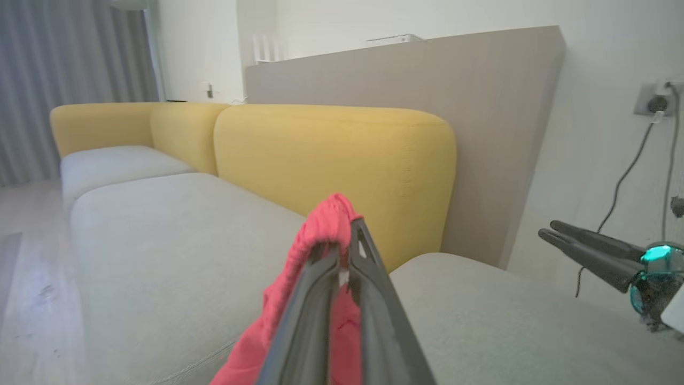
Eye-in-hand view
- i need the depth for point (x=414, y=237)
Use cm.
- Roughly 71.8 centimetres.
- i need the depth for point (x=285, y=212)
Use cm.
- Roughly 86.1 centimetres.
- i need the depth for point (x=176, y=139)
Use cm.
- Roughly 167.7 centimetres.
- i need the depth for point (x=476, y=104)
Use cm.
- Roughly 75.3 centimetres.
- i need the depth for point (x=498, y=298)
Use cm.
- Roughly 45.8 centimetres.
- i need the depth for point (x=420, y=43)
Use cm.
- Roughly 82.2 centimetres.
